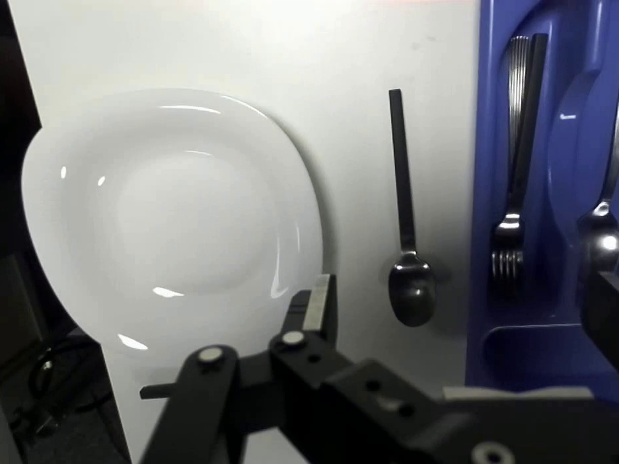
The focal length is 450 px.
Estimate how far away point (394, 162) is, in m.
0.349
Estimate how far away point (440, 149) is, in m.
0.350
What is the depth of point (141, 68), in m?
0.331
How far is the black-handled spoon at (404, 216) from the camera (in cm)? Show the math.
Real size ≈ 18.9 cm
Opposite edges: (393, 89), (414, 327)
Size in pixels = √((414 - 393)² + (327 - 89)²) = 239 px
Distance = focal length × real size / size in pixels = 450 × 18.9 / 239 = 35.6 cm
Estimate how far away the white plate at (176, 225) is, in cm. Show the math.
Real size ≈ 21.1 cm
Opposite edges: (34, 244), (317, 206)
Size in pixels = √((317 - 34)² + (244 - 206)²) = 286 px
Distance = focal length × real size / size in pixels = 450 × 21.1 / 286 = 33.2 cm
